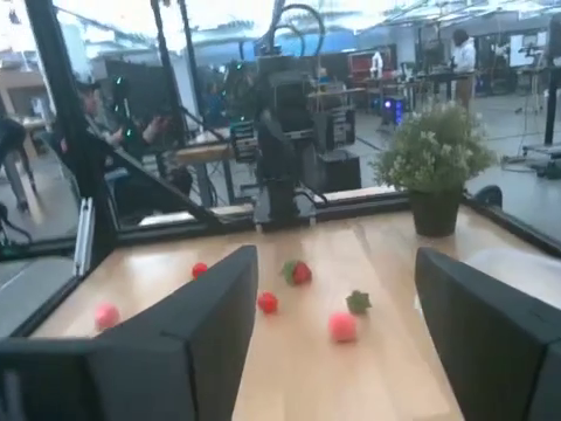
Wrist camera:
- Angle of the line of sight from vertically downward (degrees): 71
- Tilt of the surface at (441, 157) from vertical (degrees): 7
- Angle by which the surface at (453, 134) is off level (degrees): 60
